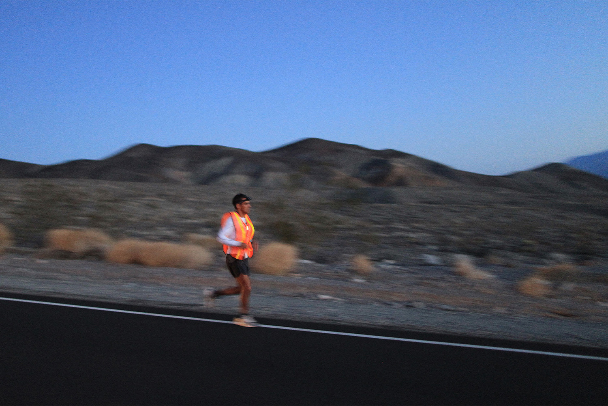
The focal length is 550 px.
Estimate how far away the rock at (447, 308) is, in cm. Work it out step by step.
Endpoints: (437, 306), (456, 309)
Real size ≈ 36.8 cm
Apparent size = √((456 − 437)² + (309 − 306)²) = 19 px
Distance = focal length × real size ÷ apparent size = 550 × 36.8 ÷ 19 = 1065.3 cm
